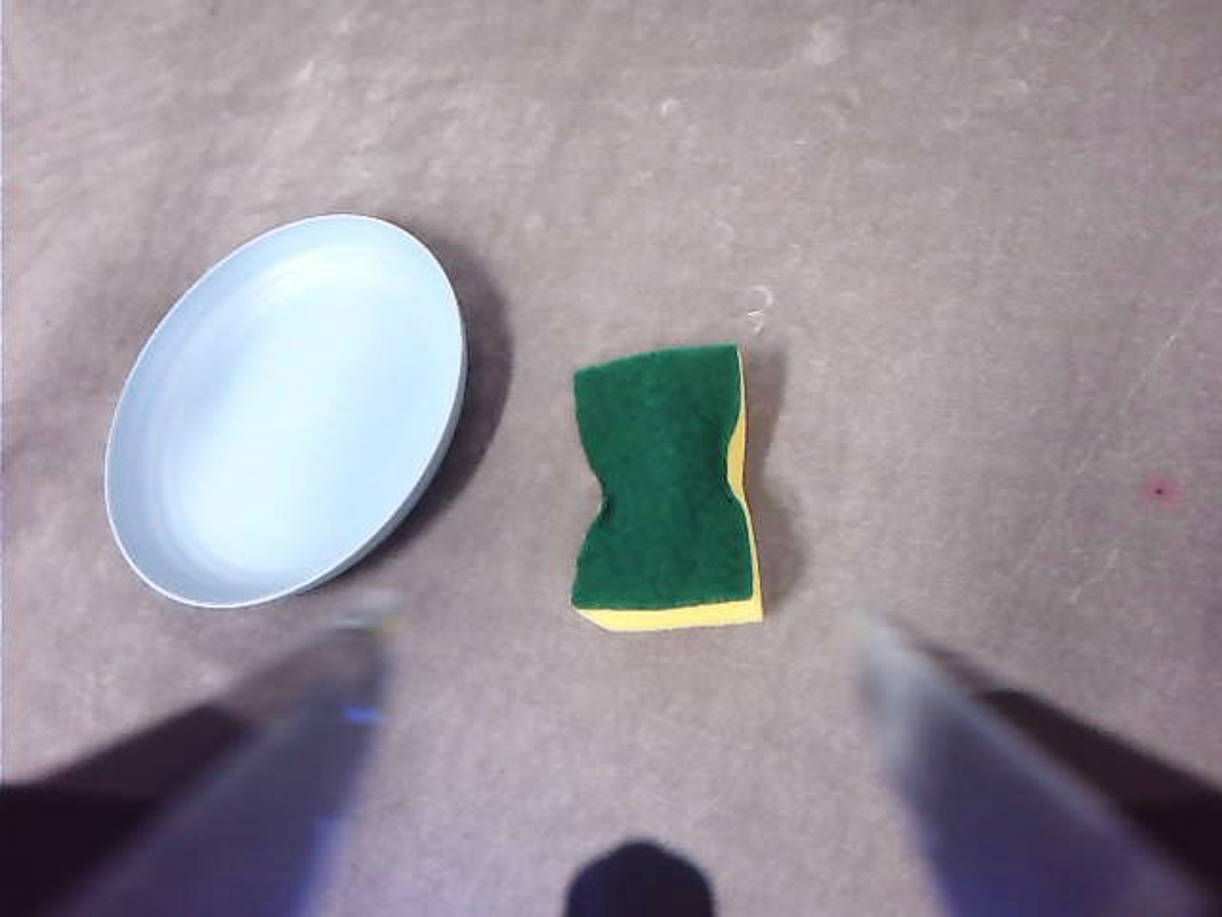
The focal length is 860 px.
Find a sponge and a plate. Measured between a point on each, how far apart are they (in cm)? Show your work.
Sponge: pixel (669, 558), depth ~ 30.1 cm
Plate: pixel (287, 415), depth ~ 43.4 cm
Offset across the image ~ 19.4 cm
Depth offset = 43.4 - 30.1 = 13.3 cm
Straight-line distance = sqrt(offset across the image**2 + depth offset**2) = sqrt(19.4**2 + 13.3**2) = 23.5 cm
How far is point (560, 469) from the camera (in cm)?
37.3
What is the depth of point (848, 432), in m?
0.332
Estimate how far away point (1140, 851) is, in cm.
5.5
